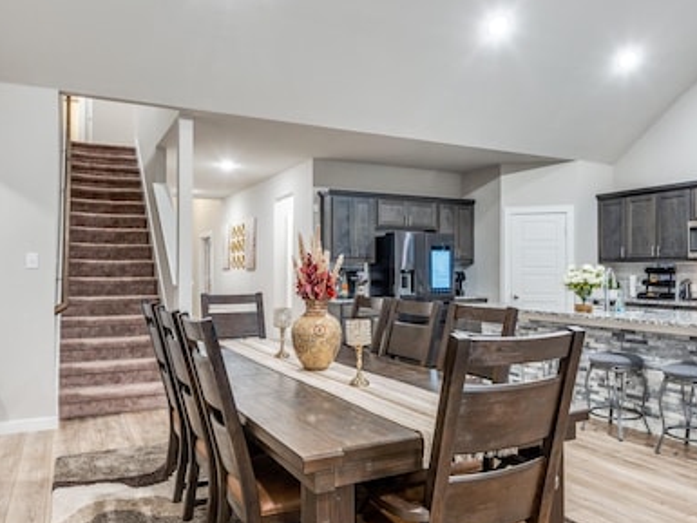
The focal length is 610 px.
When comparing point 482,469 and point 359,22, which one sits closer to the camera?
point 482,469

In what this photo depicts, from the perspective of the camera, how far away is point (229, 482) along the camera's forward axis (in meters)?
2.09

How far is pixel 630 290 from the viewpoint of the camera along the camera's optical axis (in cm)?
702

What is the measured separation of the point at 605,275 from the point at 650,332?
1.90 ft

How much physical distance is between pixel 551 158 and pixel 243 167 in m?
3.73

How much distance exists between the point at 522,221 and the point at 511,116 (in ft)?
5.36

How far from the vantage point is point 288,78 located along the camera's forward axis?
5.04 m

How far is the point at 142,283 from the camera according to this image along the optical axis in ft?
21.3

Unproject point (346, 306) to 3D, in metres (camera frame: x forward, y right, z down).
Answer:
(6.80, -0.01, 0.52)

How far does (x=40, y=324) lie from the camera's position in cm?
457

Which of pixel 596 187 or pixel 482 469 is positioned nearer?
pixel 482 469

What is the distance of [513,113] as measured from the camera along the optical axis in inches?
241

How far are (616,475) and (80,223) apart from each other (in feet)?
20.3

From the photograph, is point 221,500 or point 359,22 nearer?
point 221,500

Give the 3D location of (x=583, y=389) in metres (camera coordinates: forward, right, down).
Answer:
(4.73, 1.90, 1.04)

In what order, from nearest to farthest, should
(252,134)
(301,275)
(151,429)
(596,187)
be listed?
(301,275) < (151,429) < (252,134) < (596,187)

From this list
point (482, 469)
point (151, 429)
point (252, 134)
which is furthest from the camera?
point (252, 134)

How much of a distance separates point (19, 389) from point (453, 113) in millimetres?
4377

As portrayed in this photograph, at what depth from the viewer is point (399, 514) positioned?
1421 millimetres

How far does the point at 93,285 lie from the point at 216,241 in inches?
187

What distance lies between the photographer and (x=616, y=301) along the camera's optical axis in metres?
4.65

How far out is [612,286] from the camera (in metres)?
4.75

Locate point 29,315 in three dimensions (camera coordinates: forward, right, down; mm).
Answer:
(4546, -2307, 403)
